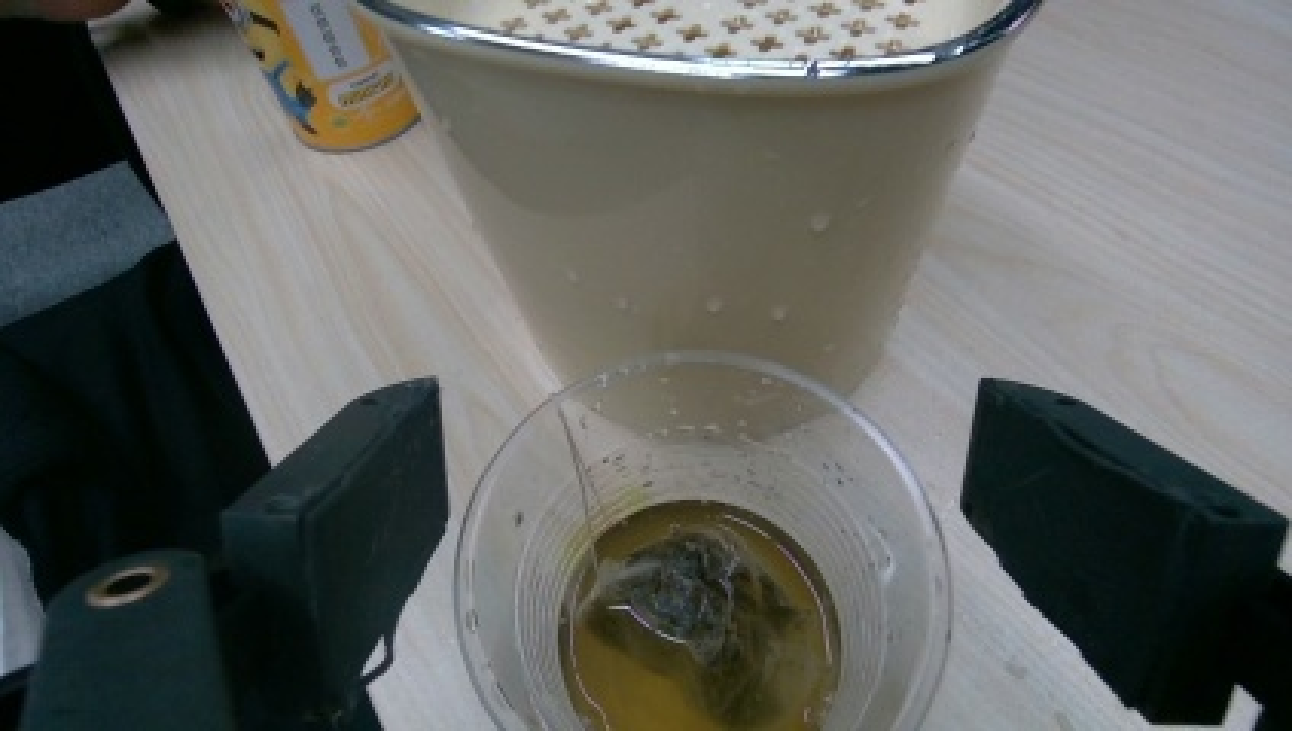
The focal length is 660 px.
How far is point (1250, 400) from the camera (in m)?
0.207
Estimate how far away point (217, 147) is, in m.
0.326
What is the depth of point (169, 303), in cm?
36.3
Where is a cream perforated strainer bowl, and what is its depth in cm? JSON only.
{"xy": [705, 144], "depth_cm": 11.4}
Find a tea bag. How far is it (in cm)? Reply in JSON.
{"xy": [684, 604], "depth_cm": 13.9}
